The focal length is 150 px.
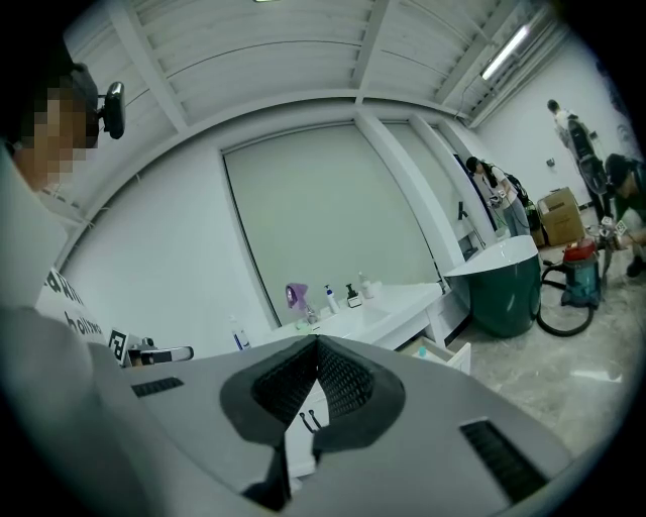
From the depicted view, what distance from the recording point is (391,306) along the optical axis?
24.25 inches

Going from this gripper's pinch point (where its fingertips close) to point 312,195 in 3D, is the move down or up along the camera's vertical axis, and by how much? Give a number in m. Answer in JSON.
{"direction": "up", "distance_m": 0.633}

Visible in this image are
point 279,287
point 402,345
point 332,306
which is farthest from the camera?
point 279,287

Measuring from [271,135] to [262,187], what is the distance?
2.185 feet

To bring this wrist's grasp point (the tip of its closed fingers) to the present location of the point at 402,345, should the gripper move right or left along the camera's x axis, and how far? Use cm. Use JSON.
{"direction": "right", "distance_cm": 37.6}

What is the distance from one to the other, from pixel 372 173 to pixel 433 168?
3.314 ft

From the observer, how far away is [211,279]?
891 mm

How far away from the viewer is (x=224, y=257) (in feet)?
3.019

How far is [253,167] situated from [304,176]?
493 mm

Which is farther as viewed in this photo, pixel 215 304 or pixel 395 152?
pixel 395 152

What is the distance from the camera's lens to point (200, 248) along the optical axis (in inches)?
35.81

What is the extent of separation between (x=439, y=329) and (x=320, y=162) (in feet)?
5.144

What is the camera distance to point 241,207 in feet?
3.795

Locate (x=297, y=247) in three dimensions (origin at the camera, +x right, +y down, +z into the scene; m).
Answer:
(-0.178, -0.115, 1.162)

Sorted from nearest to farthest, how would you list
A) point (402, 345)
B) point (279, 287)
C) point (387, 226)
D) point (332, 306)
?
point (402, 345), point (332, 306), point (279, 287), point (387, 226)

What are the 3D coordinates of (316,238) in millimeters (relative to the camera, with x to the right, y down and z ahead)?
(-30, -190, 1191)

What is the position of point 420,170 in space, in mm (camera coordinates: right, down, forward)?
(1213, -1124, 1483)

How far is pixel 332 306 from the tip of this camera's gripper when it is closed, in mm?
768

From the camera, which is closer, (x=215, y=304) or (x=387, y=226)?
(x=215, y=304)

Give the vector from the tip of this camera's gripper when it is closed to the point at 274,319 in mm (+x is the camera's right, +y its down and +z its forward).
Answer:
(-331, 362, 945)

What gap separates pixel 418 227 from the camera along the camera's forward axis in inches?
52.73

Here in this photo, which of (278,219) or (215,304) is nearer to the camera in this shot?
(215,304)

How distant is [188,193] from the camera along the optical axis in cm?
95.5

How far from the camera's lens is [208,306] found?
863 mm

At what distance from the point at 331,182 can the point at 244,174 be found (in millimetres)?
807

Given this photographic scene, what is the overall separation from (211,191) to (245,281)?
774 mm

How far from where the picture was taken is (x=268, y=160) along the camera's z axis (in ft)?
4.115
